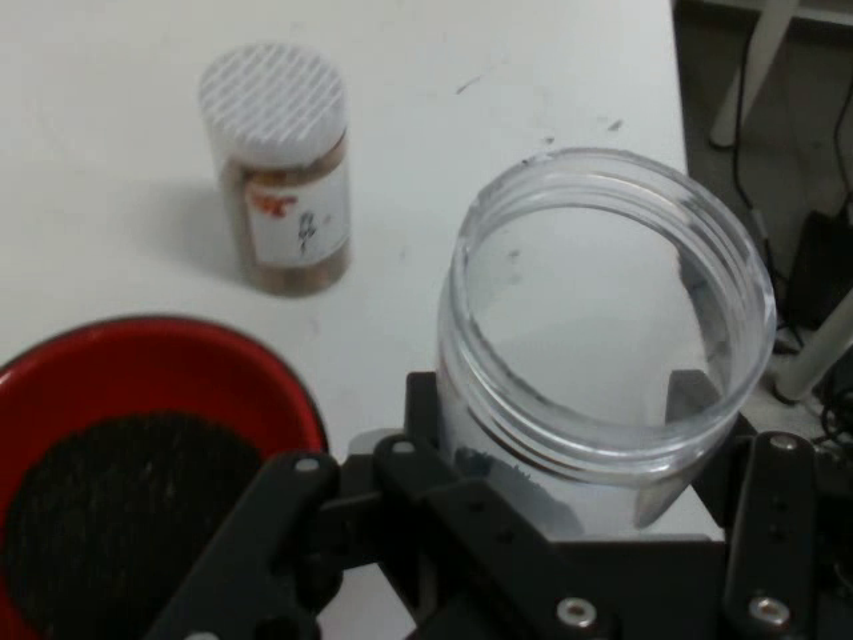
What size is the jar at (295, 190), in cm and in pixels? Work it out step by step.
True span: about 12.9 cm
Edge pixels: (259, 44), (320, 290)
Apparent span = sqrt((320 - 259)^2 + (290 - 44)^2) = 253 px
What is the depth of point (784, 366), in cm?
107.3
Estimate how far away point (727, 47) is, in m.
1.446
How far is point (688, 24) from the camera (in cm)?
148.6
